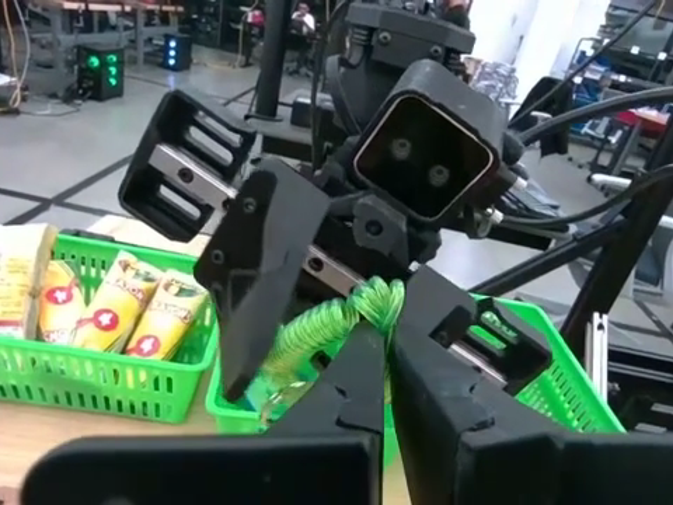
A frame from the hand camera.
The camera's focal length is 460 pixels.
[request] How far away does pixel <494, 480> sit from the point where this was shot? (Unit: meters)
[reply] Around 0.048 m
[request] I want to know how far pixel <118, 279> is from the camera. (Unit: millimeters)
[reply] Around 288 mm
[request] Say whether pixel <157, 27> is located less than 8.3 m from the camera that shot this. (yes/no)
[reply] Yes
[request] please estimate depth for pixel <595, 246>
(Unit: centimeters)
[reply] Around 55.7 cm
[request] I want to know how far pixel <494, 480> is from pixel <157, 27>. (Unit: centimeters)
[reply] Around 601.4 cm
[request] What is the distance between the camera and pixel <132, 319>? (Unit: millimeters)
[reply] Around 280 mm
